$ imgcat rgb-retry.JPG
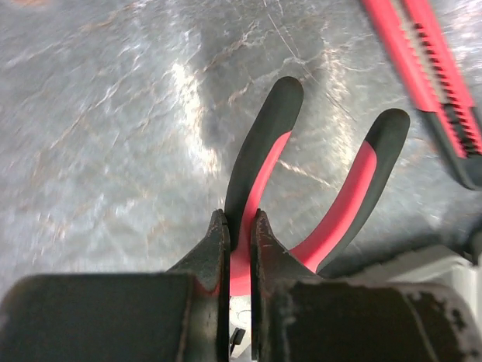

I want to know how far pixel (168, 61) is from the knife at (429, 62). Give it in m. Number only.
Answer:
0.138
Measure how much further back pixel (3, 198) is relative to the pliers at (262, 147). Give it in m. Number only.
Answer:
0.084
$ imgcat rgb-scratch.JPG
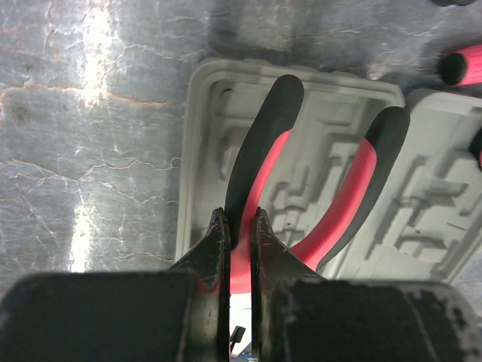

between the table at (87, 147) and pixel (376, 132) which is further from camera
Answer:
table at (87, 147)
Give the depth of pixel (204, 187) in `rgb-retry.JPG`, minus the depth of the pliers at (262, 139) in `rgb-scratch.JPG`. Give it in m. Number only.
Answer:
0.084
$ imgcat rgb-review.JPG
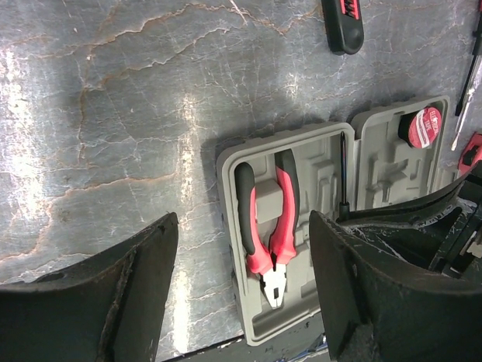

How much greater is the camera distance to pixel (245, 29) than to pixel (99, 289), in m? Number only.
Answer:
0.136
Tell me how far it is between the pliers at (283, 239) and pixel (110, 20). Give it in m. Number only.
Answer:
0.201
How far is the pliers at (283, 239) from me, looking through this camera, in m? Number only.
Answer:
0.261
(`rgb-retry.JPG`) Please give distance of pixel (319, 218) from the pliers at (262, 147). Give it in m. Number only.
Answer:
0.115
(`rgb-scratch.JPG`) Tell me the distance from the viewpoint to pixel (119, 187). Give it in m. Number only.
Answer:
0.194
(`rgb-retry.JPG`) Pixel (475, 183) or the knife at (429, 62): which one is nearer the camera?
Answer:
knife at (429, 62)
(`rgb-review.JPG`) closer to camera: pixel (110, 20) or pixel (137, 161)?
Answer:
pixel (110, 20)
